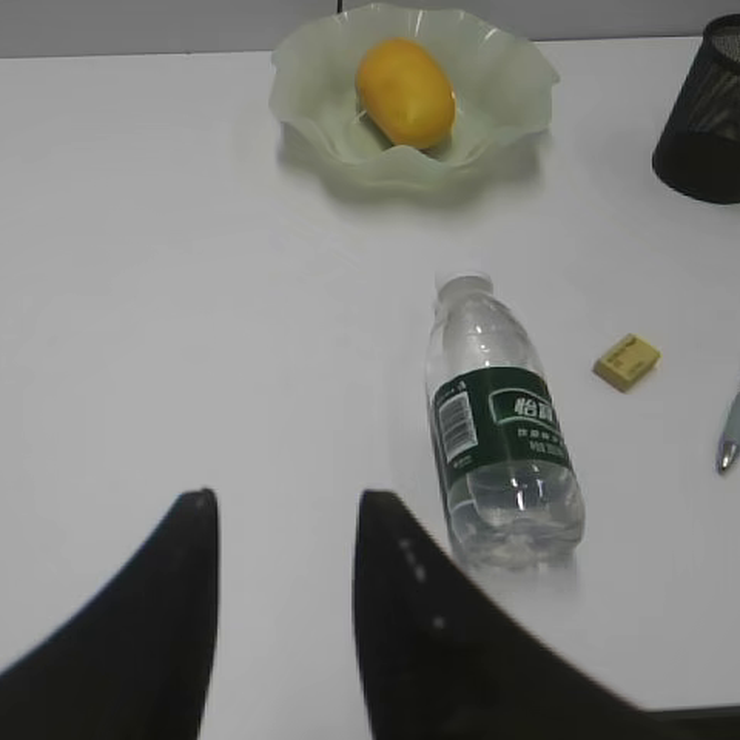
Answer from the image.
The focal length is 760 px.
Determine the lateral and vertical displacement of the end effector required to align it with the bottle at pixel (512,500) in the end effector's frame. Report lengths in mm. In the gripper frame, pointing the fingers straight at the bottle at pixel (512,500) calls for a shift of 105 mm right and 112 mm down.
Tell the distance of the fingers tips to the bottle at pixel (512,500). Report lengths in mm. 248 mm.
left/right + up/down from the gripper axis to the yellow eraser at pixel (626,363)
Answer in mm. It's 201 mm right and 92 mm down in the gripper's frame.
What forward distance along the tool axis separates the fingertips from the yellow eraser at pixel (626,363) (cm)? Approx. 31 cm.
